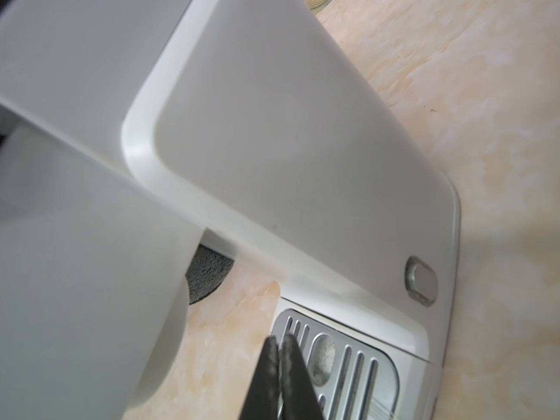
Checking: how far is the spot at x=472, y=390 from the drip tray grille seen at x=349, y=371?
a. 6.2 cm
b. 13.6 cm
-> a. 6.2 cm
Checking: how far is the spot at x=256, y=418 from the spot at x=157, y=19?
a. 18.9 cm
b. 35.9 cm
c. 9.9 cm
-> c. 9.9 cm
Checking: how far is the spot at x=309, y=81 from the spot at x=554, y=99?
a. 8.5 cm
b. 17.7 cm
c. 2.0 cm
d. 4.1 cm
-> b. 17.7 cm
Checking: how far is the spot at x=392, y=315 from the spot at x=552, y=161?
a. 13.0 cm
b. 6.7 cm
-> a. 13.0 cm
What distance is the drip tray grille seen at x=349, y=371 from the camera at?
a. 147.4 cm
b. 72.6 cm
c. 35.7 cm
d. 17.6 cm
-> d. 17.6 cm
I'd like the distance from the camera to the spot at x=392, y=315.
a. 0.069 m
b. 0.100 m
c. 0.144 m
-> c. 0.144 m
